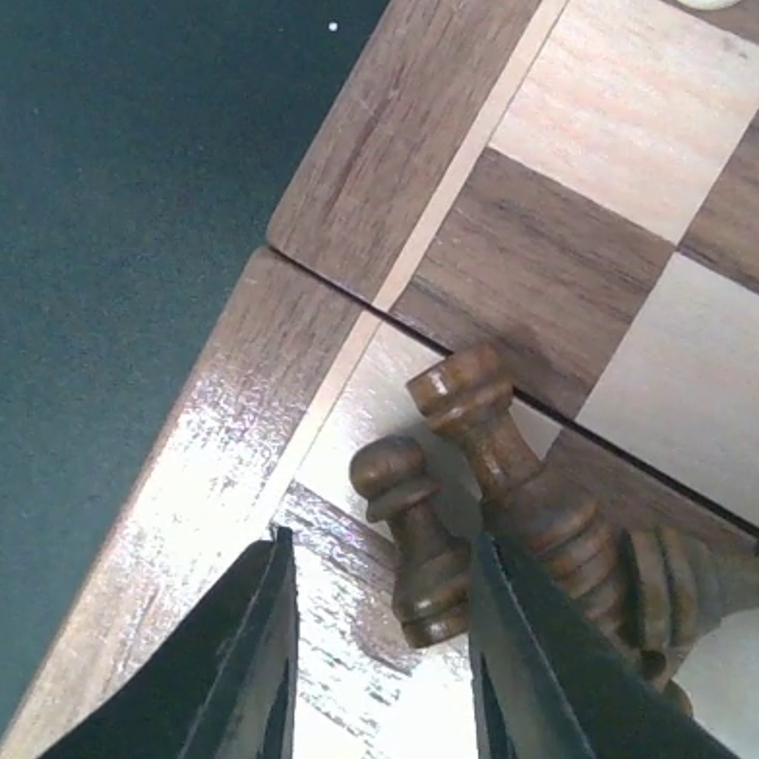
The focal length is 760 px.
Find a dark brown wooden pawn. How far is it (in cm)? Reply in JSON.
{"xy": [392, 479], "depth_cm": 10.5}
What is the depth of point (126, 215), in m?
0.152
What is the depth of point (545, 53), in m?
0.110
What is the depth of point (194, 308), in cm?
14.8
